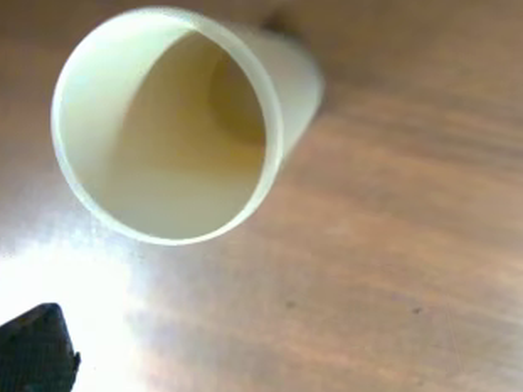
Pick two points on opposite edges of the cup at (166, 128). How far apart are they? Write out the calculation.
Physical size ≈ 9.7 cm
Endpoints: (108, 225), (230, 23)
Apparent size = √((230 - 108)² + (225 - 23)²) = 236 px
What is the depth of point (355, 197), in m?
0.380
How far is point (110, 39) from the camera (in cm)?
22.1
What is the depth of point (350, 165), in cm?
37.7
